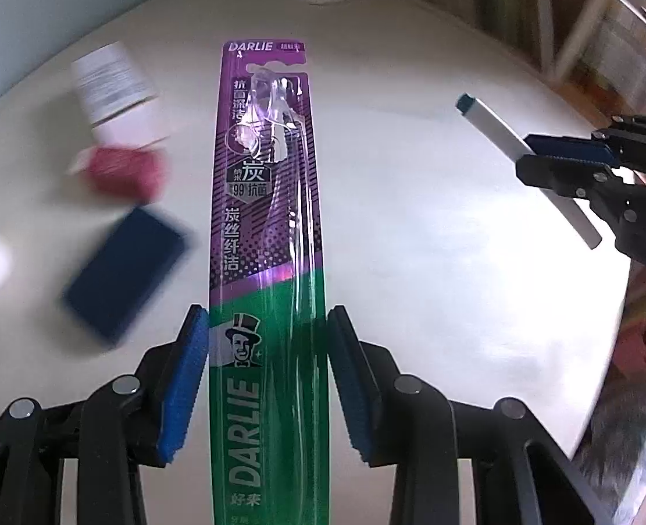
What's the camera depth reading for the surface at (195, 199)? Report lengths in cm.
Answer:
Maybe 23.5 centimetres.
How far back is the surface at (520, 14) relative to the surface at (77, 245), as seen by the camera? Report lengths in cm.
Answer:
The gap is 14.3 centimetres.
Give the depth of the surface at (256, 376) relative to the camera. Report lengths in cm.
Answer:
Its depth is about 10.7 centimetres.
Depth of the surface at (471, 364) from the viewer? Report lengths in cm.
Answer:
Roughly 21.8 centimetres from the viewpoint.
Checking: how far is the surface at (224, 11) from the surface at (520, 14)? Report lengths in cm.
Answer:
About 39.9 centimetres.
Which one is more distant from the lens: the surface at (244, 55) or the surface at (224, 11)?
Answer:
Probably the surface at (224, 11).
how far is it the surface at (77, 245) to the surface at (195, 199)
Report lengths in cm.
Answer:
9.2 centimetres or so.
